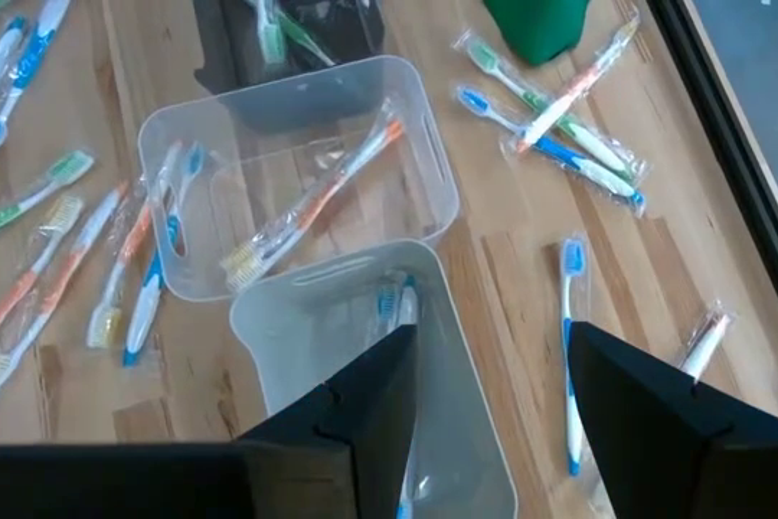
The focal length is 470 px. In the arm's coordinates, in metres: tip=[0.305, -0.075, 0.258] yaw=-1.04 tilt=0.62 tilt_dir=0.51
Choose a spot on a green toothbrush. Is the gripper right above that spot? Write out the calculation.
Green toothbrush: pixel (65, 172)
Spot straight below the gripper: (469, 365)
Gap right in the image ≈ -0.328 m
Gap up in the image ≈ 0.154 m
Image right, in the arm's axes = (cos(yaw), sin(yaw)) = (cos(-1.04), sin(-1.04)) = (0.506, -0.862)
Image up, in the arm's axes = (-sin(yaw), cos(yaw)) = (0.862, 0.506)
Move = gap right × image right + gap up × image up = -0.328 × (0.506, -0.862) + 0.154 × (0.862, 0.506) = (-0.033, 0.361) m
New position = tip + move = (0.305, -0.075) + (-0.033, 0.361) = (0.272, 0.286) m
Distance to move = √((-0.033)² + 0.361²) = 0.363 m
Lined up (within 0.02 m)? 0.363 ≥ 0.02, so no
